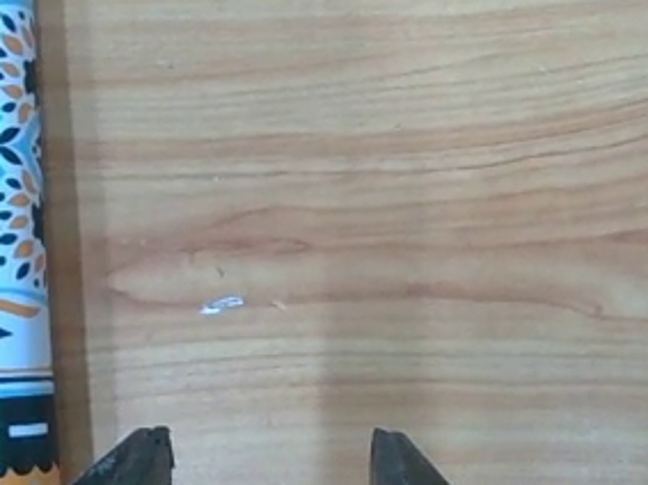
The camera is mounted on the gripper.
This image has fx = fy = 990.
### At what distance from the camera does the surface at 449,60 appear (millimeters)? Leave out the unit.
213

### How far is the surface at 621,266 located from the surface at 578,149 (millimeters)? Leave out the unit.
26

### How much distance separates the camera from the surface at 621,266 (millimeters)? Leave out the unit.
204

